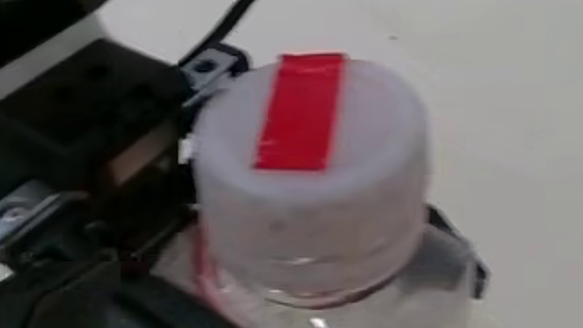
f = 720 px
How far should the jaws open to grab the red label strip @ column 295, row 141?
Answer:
12 mm
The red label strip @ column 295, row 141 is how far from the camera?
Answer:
113 mm
